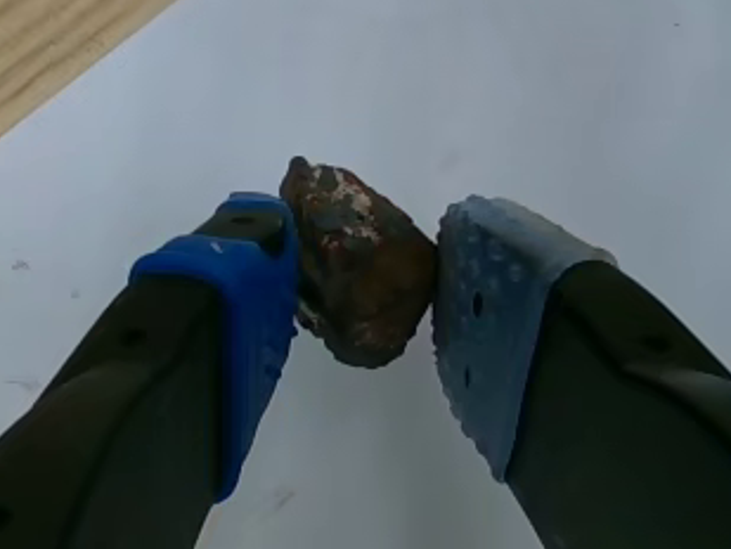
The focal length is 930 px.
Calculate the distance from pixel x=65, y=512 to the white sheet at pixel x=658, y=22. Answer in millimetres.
116mm

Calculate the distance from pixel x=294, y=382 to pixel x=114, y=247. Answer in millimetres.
36mm

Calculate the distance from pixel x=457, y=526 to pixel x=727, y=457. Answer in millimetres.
86mm

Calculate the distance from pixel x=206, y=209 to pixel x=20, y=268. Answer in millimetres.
30mm

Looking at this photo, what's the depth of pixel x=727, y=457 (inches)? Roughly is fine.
3in

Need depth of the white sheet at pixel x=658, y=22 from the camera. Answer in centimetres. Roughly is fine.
15cm

